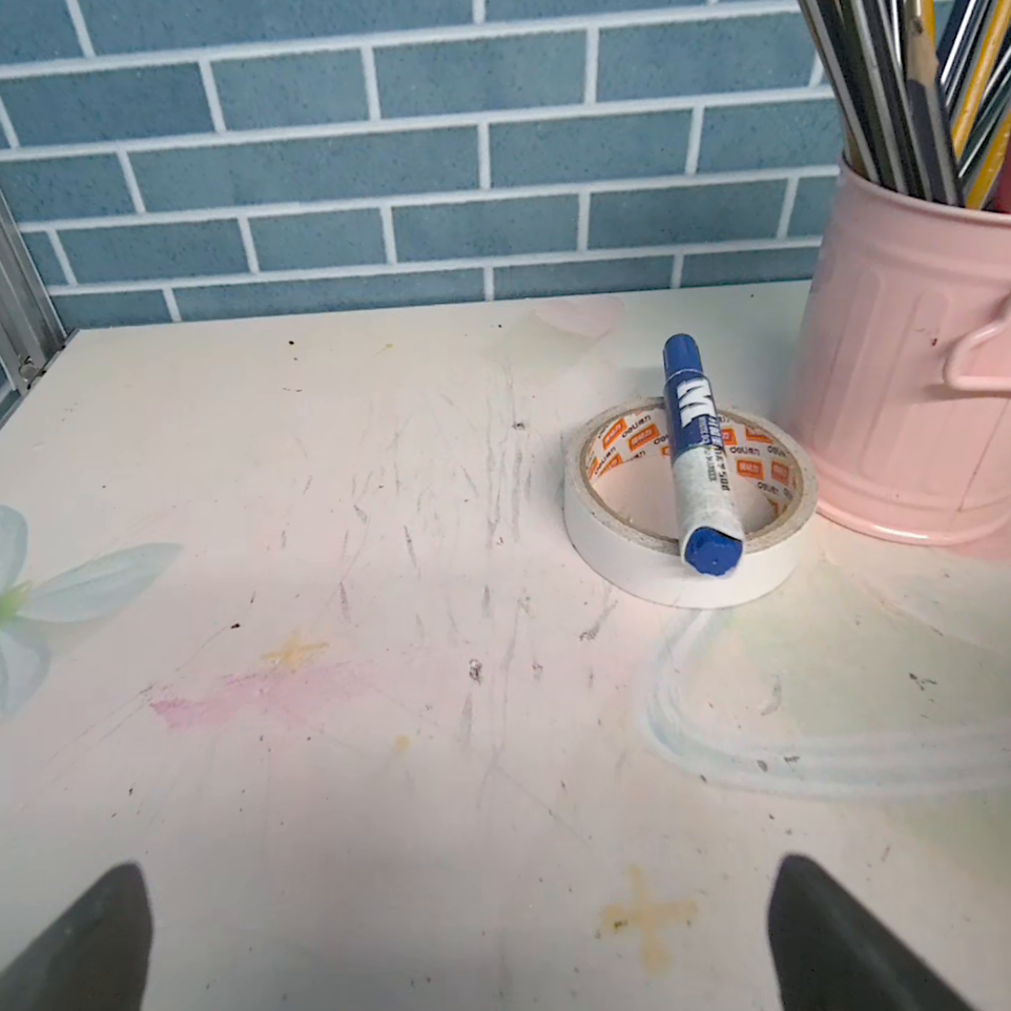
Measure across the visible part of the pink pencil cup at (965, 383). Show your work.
Physical size ≈ 11.3 cm
Edge pixels: (926, 543), (1007, 215)
Apparent size = sqrt((1007 - 926)^2 + (543 - 215)^2) = 338 px
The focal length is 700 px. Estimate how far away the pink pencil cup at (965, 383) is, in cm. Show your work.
Distance from the camera = focal length * physical size / apparent size = 700 * 11.3 / 338 = 23.4 cm
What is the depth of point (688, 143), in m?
0.416
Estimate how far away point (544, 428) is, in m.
0.342
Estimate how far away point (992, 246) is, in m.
0.203
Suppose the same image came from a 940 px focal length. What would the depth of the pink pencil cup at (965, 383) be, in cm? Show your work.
Distance from the camera = focal length * physical size / apparent size = 940 * 11.3 / 338 = 31.4 cm
